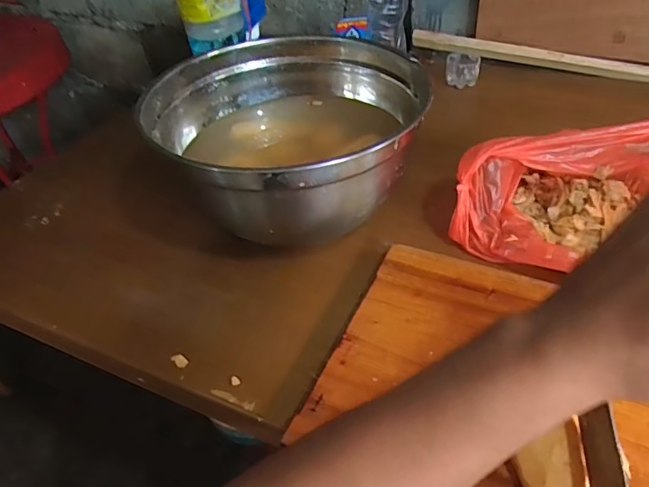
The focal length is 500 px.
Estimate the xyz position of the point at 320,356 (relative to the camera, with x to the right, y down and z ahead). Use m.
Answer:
(-0.004, 0.109, 0.479)

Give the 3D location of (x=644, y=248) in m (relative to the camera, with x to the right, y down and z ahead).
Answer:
(0.158, 0.002, 0.238)

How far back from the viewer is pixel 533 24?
2.868 ft

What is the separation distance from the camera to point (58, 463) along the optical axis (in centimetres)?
141.1

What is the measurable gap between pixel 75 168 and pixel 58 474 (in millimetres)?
1073

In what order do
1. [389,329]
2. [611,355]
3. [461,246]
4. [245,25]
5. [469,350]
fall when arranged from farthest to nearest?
[245,25] > [461,246] > [389,329] > [469,350] > [611,355]

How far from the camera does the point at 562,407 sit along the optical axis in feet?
0.75

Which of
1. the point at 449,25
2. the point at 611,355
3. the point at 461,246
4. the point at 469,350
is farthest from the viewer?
the point at 449,25

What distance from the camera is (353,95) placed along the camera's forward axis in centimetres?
58.8

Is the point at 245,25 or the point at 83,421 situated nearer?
the point at 245,25

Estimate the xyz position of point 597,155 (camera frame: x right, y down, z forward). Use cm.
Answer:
(31.0, -9.9, 54.9)

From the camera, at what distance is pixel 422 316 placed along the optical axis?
1.560 ft

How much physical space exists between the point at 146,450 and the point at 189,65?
1.33 metres

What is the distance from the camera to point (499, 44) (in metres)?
0.92

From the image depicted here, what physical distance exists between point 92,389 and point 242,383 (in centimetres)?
122.2

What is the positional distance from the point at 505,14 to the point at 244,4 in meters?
0.46

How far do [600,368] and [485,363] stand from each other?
0.174 feet

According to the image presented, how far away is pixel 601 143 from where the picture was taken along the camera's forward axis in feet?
1.72

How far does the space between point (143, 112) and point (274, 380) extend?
324 millimetres

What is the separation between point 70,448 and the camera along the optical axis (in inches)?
56.12

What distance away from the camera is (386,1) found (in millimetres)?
837

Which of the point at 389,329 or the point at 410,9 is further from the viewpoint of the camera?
the point at 410,9

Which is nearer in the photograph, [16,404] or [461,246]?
[461,246]
